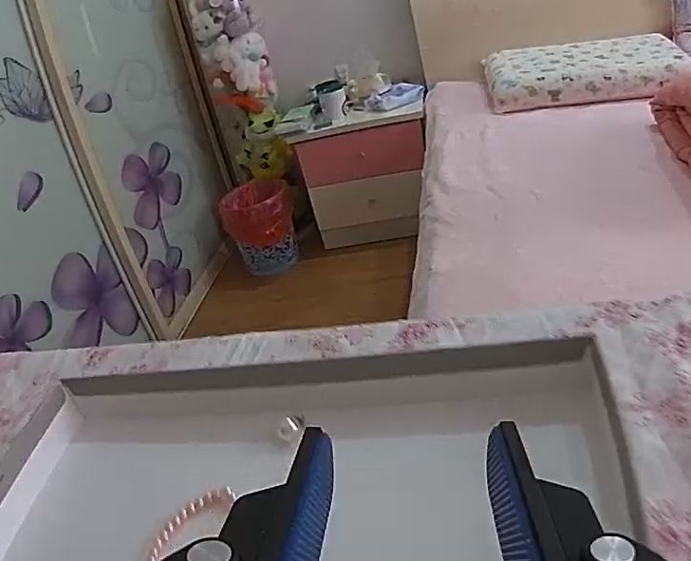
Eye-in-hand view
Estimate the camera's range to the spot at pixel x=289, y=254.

206.9 centimeters

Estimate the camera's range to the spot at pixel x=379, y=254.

199.3 centimeters

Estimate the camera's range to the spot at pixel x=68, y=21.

144.5 centimeters

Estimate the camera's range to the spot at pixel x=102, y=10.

160.1 centimeters

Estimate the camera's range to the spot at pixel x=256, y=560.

7.9 centimeters

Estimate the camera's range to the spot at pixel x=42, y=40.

132.9 centimeters

